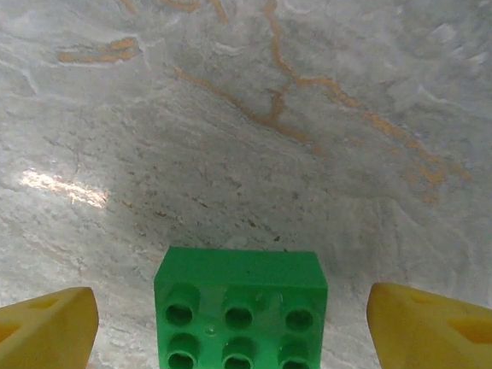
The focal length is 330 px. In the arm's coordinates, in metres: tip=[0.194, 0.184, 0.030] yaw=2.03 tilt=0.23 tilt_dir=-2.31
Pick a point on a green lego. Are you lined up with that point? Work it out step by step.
Green lego: at (240, 313)
Going straight down, the gripper lands at: (233, 301)
Offset right in the image ≈ 0.002 m
Offset up in the image ≈ -0.001 m
Image right, in the arm's axes = (cos(yaw), sin(yaw)) = (cos(2.03), sin(2.03)) = (-0.443, 0.896)
Image up, in the arm's axes = (-sin(yaw), cos(yaw)) = (-0.896, -0.443)
Move = offset right · image right + offset up · image up = 0.002 · (-0.443, 0.896) + (-0.001) · (-0.896, -0.443) = (0.000, 0.002) m
Target = tip + move = (0.194, 0.184) + (0.000, 0.002) = (0.194, 0.186) m
Length of the move = √(0.000² + 0.002²) = 0.002 m
Lined up (within 0.02 m)? 0.002 < 0.02, so yes
